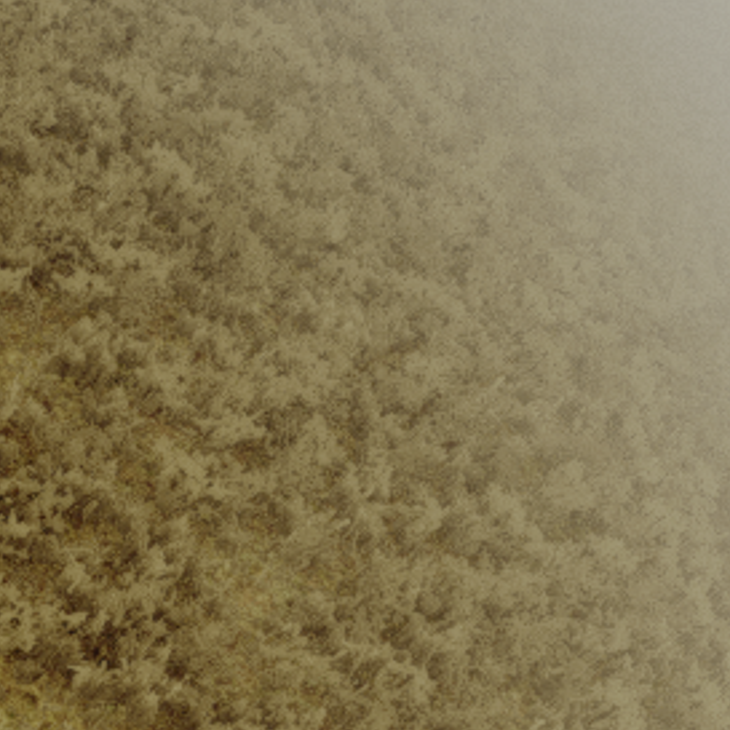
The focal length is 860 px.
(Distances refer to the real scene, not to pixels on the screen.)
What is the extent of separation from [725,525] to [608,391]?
244 cm

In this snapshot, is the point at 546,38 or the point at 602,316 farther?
the point at 546,38

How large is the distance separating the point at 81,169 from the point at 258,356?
2130 mm

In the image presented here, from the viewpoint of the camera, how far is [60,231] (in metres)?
6.86

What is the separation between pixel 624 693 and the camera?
7078 millimetres

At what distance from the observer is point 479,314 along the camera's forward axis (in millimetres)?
10200

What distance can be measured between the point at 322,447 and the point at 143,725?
8.55 ft

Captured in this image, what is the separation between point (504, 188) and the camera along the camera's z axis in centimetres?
1230

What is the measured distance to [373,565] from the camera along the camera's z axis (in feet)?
21.4

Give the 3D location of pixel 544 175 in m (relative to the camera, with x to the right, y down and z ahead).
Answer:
(2.92, -2.95, 13.76)

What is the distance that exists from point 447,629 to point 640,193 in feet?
40.7

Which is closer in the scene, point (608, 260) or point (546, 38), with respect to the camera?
point (608, 260)

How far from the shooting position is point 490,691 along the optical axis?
6.49 m

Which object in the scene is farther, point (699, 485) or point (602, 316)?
point (602, 316)

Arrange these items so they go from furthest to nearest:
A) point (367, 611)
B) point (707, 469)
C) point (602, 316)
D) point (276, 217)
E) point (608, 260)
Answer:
point (608, 260) > point (602, 316) > point (707, 469) > point (276, 217) > point (367, 611)

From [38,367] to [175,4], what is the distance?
587 cm

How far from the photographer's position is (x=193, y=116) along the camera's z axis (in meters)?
8.96

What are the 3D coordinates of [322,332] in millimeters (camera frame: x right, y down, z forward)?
(-339, -248, 7846)

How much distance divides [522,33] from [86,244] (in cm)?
1414

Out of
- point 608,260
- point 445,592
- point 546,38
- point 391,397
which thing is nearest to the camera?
point 445,592

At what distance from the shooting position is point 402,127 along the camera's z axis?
37.7 feet

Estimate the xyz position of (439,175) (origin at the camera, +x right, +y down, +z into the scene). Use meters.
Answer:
(1.04, -2.41, 11.43)

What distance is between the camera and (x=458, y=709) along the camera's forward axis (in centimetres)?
603
